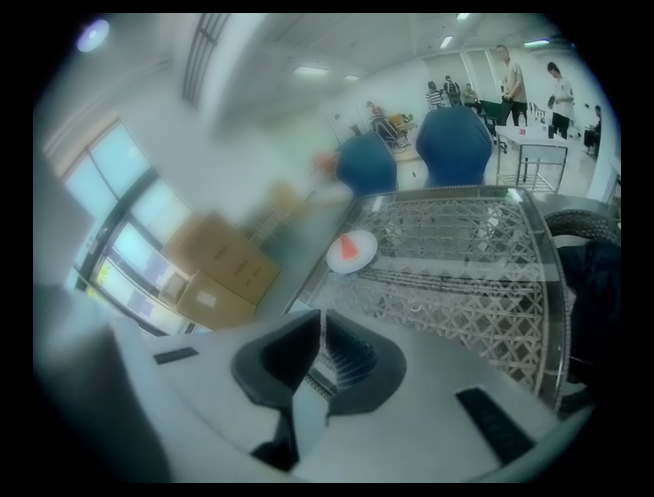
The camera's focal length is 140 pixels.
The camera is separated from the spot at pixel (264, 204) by 2.62 m.
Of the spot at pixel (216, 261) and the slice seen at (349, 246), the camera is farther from the spot at pixel (216, 261).
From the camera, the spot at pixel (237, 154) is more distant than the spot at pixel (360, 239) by 2.05 m.
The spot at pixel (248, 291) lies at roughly 1.48 m from the camera.
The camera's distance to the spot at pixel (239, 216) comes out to 2.64 m.
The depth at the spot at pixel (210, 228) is 1.16 m.
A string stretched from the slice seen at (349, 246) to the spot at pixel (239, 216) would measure 3.05 m.
